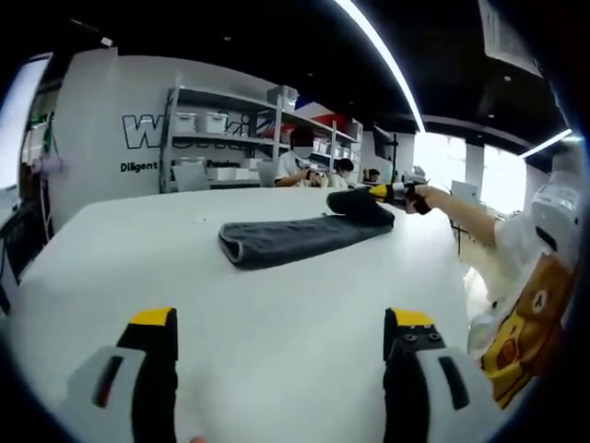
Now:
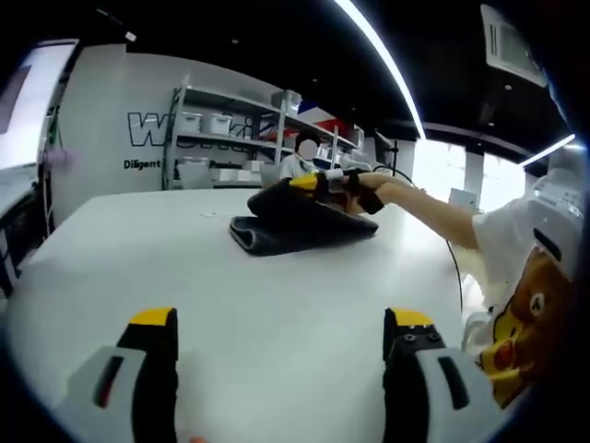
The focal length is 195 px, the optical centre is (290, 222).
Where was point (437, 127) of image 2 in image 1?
[437, 120]
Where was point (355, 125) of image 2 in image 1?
[353, 120]
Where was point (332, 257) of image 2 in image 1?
[327, 266]
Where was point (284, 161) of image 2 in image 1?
[280, 158]
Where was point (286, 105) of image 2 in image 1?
[282, 101]
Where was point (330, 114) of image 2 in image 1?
[328, 109]
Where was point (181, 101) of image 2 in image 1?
[175, 102]
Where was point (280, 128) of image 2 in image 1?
[277, 124]
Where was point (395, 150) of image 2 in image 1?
[394, 144]
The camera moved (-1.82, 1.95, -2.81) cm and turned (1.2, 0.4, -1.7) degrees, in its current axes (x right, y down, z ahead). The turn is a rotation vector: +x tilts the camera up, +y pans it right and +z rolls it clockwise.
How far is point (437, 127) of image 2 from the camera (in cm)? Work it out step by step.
Match in image 1: (437, 120)
Lens distortion: too large to triangulate
Depth ≈ 397.6 cm
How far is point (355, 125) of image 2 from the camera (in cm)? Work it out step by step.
Match in image 1: (353, 120)
Lens distortion: too large to triangulate
Depth ≈ 516.0 cm
